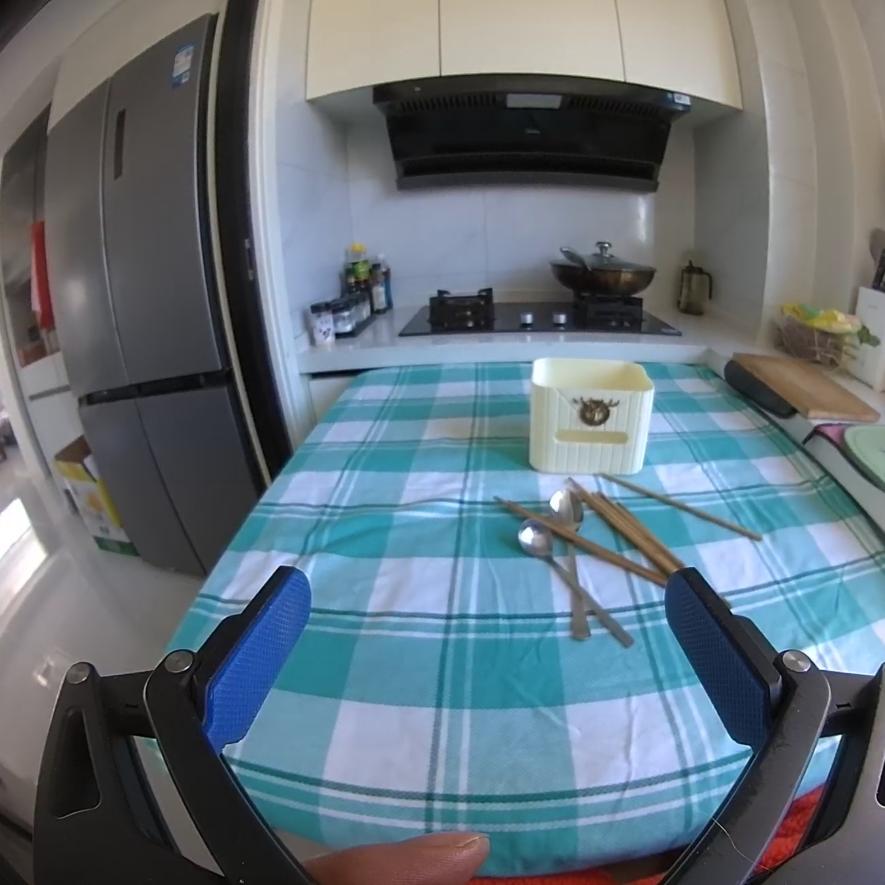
Question: What's the actual width across the cream utensil holder located at (590, 407)? Answer in a sentence.
Answer: That'd be about 156 mm.

Question: Which is nearer to us in this shot, the checked cloth located at (435, 696) or the fridge located at (197, 459)? Tell me briefly.
Answer: Closer: the checked cloth

Question: Could you tell me how far apart the fridge located at (197, 459) and the cream utensil holder located at (590, 407) really are? Tell me briefly.
Answer: Estimated: 1124 mm.

Question: Tell me the distance from the camera to the cream utensil holder located at (590, 407). Tell me briefly.
Answer: Maybe 515 mm.

Question: camera to the metal spoon located at (533, 539) distance pls
Answer in a sentence.
Answer: That's 435 mm.

